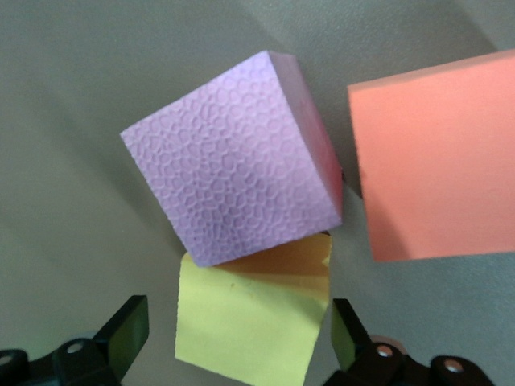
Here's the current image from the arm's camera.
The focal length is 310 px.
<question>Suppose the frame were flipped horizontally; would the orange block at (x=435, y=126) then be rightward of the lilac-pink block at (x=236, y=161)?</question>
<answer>no</answer>
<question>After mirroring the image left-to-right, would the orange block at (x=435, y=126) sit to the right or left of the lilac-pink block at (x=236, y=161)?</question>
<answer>left</answer>
